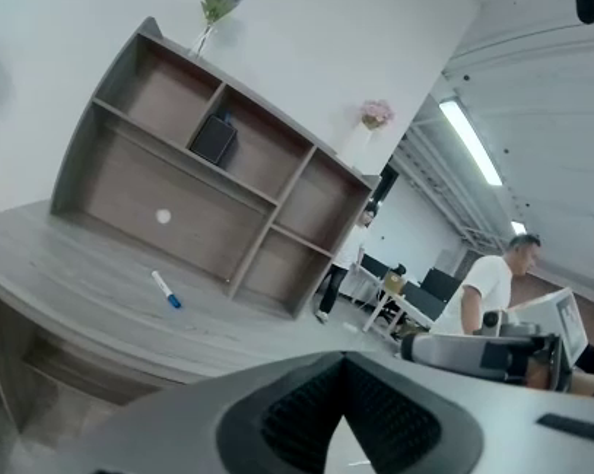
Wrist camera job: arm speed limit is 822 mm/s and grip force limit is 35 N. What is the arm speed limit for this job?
The arm speed limit is 822 mm/s.
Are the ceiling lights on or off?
Switched on
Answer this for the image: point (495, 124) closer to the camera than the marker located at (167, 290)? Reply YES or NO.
NO
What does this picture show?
A tilted view of a room with a desk and shelf unit, a dark gripper in the foreground, and people and equipment in the background.
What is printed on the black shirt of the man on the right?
The man on the right is wearing a white shirt, not a black one.
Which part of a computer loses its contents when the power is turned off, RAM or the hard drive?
RAM
